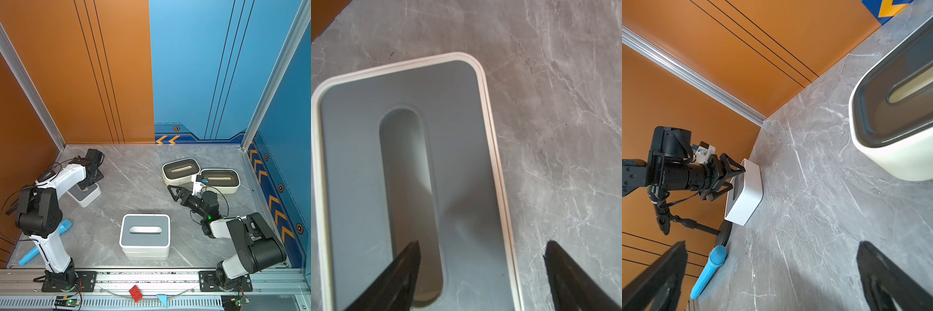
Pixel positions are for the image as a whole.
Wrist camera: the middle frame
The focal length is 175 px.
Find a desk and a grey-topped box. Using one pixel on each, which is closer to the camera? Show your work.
Desk: pixel (618, 134), depth ≈ 17.0 cm
Grey-topped box: pixel (356, 175), depth ≈ 11.4 cm
Compare the depths: 11.4 < 17.0
Answer: grey-topped box
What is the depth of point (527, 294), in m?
0.160
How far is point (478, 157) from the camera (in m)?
0.112
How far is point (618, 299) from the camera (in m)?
0.157
